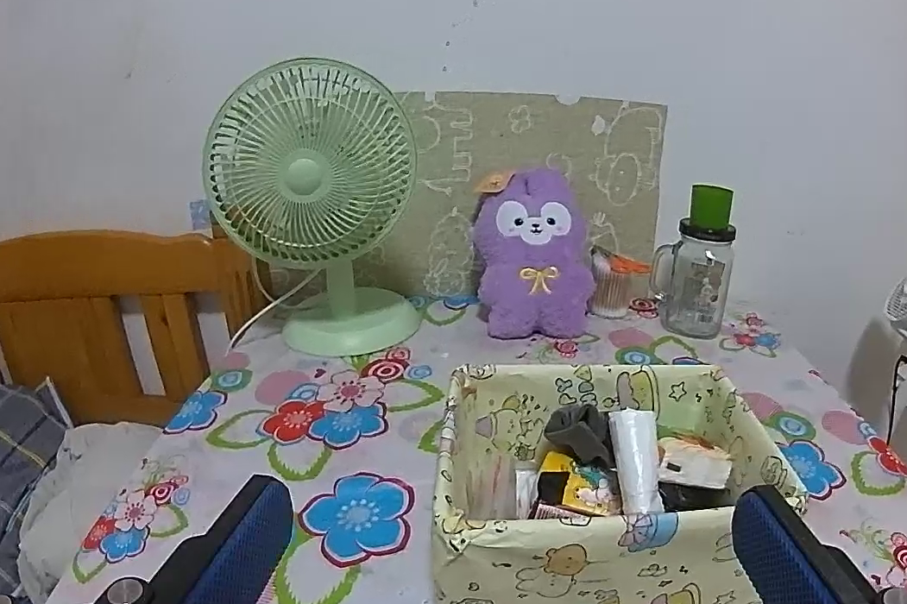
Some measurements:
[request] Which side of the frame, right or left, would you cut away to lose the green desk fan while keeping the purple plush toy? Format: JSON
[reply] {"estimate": "left"}
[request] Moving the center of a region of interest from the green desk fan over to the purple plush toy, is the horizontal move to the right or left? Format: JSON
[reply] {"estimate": "right"}
